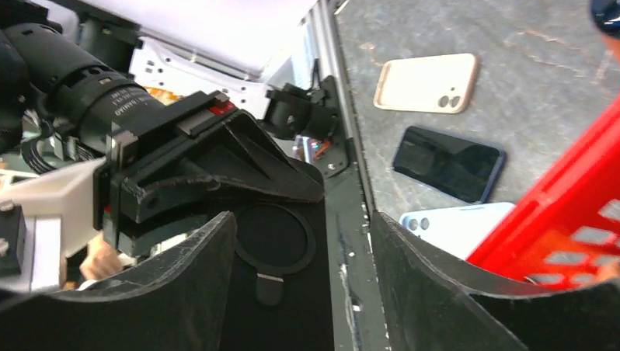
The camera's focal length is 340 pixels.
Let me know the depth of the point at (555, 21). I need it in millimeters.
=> 357 mm
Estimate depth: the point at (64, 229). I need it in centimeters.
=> 15.2 cm
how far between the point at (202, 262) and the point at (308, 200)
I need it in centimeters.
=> 12.4 cm
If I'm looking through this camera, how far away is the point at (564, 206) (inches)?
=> 4.9 in
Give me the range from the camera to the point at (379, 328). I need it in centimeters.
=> 46.7 cm
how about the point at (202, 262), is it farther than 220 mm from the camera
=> no
